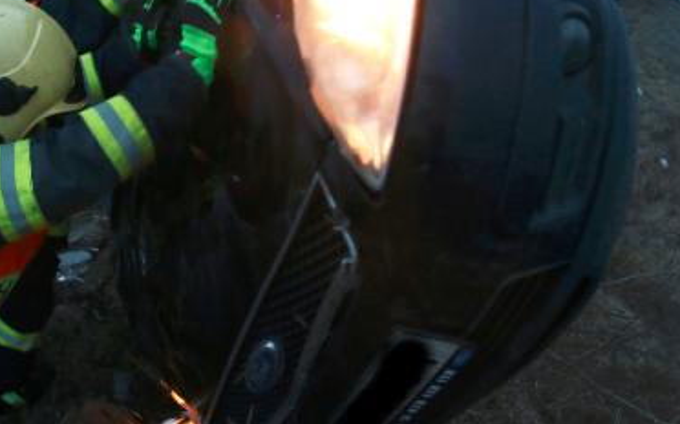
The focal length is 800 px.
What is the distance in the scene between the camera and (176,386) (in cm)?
203

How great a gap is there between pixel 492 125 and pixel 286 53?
1.22ft

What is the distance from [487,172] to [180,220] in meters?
0.79

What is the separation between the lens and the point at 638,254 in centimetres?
480

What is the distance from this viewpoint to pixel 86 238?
4015 mm

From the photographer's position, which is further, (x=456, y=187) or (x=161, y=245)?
(x=161, y=245)

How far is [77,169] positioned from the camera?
168 centimetres

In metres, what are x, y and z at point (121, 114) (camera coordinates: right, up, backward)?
(-0.46, 0.21, -1.64)

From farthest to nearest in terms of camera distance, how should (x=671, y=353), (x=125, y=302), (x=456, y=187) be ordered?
(x=671, y=353) → (x=125, y=302) → (x=456, y=187)

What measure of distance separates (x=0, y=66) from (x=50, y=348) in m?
1.53

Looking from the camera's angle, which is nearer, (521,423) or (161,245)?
(161,245)

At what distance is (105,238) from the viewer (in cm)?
387

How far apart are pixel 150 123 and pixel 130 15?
2.24 ft

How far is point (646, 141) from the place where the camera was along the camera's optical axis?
7465mm

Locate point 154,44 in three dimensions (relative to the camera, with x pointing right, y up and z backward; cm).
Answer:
(-46, 41, -193)

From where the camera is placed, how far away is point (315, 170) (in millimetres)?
1371

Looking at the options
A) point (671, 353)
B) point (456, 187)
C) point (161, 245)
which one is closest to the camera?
point (456, 187)

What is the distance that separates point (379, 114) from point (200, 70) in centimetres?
49

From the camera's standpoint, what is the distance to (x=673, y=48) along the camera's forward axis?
1453 centimetres

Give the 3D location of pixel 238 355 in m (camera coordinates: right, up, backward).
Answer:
(-0.21, -0.29, -1.65)

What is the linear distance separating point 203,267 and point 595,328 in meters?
2.44

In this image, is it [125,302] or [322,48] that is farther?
[125,302]

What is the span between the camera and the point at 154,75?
161 centimetres
